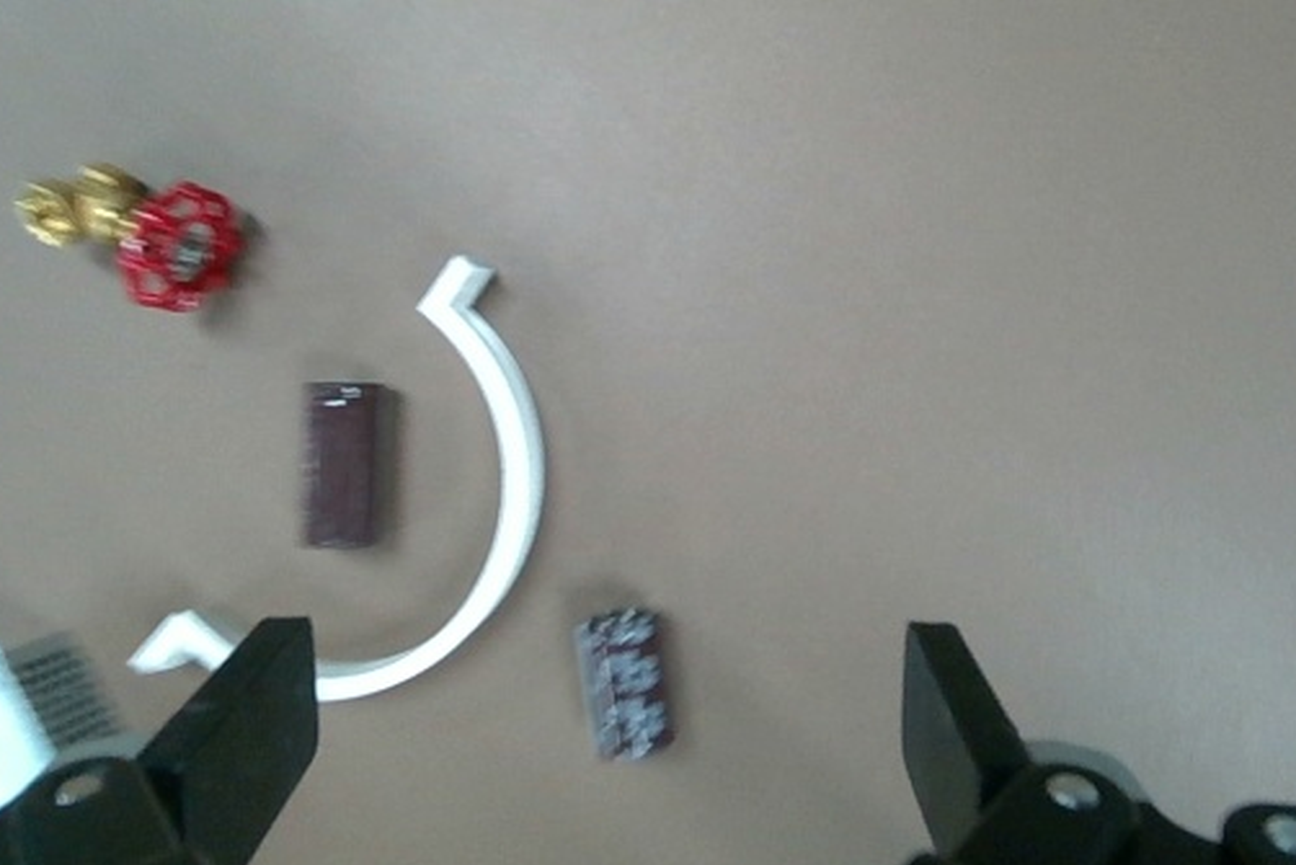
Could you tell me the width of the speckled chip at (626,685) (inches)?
About 1.2 inches.
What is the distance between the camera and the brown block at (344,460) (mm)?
About 371 millimetres.
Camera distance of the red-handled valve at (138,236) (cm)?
About 35.7 centimetres.
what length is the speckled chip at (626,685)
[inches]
About 2.0 inches.
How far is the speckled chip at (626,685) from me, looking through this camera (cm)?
About 35.3 centimetres.
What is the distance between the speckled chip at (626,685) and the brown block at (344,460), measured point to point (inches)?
About 5.2 inches.
